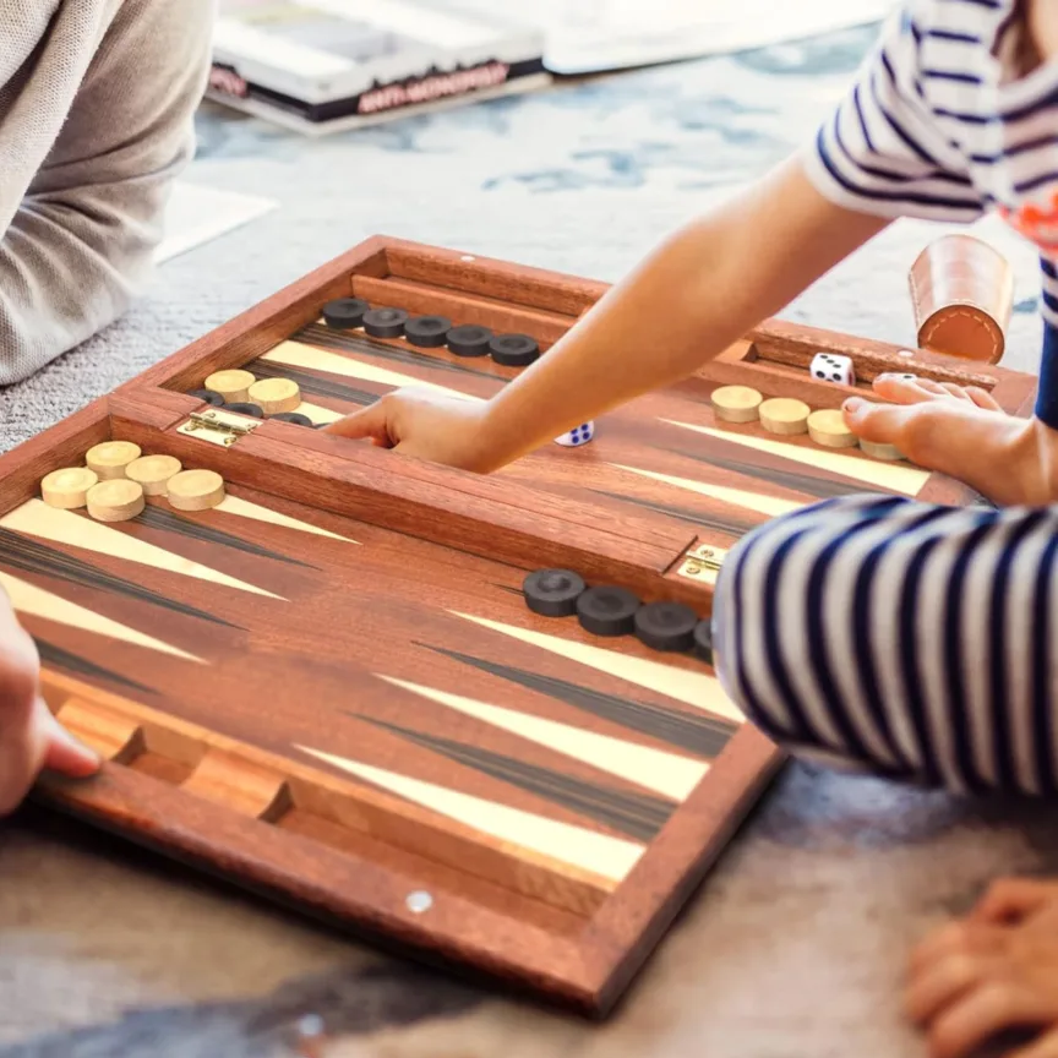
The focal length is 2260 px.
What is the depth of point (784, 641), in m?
0.94
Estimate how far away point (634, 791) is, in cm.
102.1
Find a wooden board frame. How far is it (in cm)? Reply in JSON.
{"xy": [454, 523], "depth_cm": 117.1}
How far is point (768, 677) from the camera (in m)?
0.95
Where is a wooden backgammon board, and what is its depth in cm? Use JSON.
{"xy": [419, 622], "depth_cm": 112.9}
